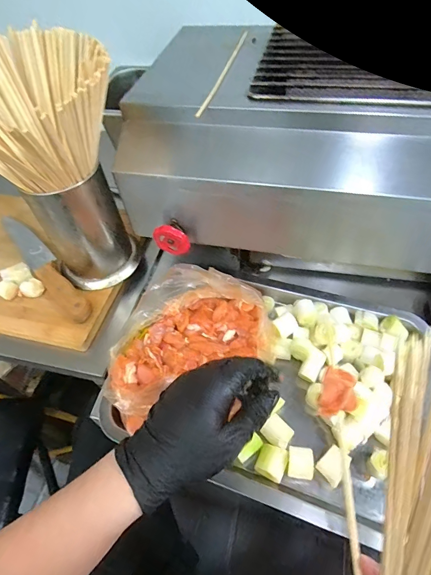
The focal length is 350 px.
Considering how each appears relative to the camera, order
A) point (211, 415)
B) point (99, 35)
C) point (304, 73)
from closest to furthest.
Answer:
point (211, 415), point (304, 73), point (99, 35)

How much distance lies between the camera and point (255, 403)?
0.301 metres

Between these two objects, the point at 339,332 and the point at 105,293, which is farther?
the point at 105,293

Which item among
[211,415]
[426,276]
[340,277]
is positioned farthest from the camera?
[340,277]

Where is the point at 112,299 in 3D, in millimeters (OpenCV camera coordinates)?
(-148, 18, 505)

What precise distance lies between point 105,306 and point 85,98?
27.0 centimetres

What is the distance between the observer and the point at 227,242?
1.568 feet

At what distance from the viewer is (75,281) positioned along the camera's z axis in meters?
0.500

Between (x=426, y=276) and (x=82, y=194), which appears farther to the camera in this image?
(x=426, y=276)

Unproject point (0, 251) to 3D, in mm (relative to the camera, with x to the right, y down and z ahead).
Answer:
(-350, -59, 572)

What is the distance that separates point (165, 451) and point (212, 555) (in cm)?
80.9

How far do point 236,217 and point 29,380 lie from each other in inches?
31.69

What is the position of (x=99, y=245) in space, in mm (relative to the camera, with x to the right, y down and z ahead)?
(-156, -56, 472)

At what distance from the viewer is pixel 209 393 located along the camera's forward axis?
0.297 meters

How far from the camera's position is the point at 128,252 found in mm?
513

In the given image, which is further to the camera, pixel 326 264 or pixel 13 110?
pixel 326 264

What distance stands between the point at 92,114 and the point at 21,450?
0.683 meters

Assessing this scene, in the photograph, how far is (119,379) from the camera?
1.305ft

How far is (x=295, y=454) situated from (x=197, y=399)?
135mm

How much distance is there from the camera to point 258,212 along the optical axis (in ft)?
1.603

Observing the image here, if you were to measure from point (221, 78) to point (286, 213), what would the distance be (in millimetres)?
188

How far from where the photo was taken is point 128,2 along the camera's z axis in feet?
3.348

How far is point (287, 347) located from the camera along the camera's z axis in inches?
16.67
